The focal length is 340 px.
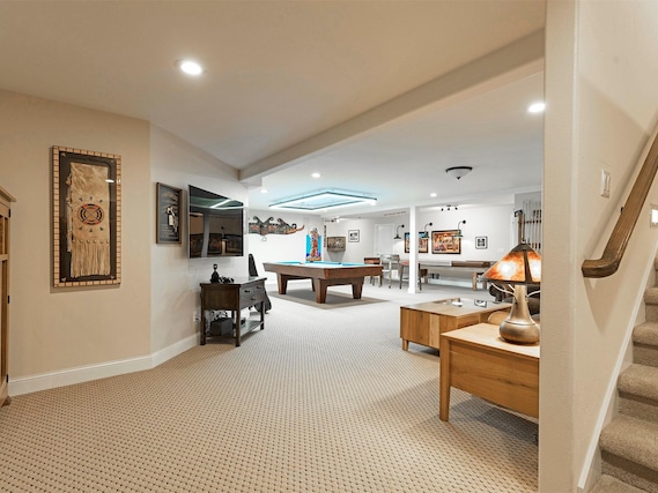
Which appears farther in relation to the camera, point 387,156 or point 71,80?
point 387,156

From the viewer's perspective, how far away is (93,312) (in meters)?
3.05

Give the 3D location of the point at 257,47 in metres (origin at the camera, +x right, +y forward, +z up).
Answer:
(-0.44, 2.12, 1.22)

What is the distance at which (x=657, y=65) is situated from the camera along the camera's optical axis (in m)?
2.04

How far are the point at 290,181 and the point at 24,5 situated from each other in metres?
4.62

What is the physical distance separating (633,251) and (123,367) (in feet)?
12.7

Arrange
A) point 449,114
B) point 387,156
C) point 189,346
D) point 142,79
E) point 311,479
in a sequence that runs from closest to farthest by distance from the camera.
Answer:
point 311,479 → point 142,79 → point 449,114 → point 189,346 → point 387,156

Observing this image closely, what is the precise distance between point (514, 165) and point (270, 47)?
429cm

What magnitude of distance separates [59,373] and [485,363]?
129 inches

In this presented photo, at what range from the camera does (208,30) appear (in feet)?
6.43

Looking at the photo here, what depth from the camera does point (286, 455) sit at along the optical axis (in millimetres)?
1890

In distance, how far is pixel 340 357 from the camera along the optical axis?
3.57 metres

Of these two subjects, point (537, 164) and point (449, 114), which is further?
point (537, 164)

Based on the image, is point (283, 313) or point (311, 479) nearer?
point (311, 479)

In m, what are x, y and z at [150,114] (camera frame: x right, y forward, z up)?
(-1.62, 3.17, 1.20)

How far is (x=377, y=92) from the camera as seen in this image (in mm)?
2709

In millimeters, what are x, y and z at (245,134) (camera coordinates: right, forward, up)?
(-897, 3733, 1212)

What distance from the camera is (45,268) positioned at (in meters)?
2.85

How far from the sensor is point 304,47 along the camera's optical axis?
6.96 feet

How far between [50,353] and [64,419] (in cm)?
79

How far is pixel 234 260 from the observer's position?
5.22m

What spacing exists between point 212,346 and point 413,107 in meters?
3.28

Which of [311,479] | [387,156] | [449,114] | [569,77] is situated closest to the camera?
[569,77]
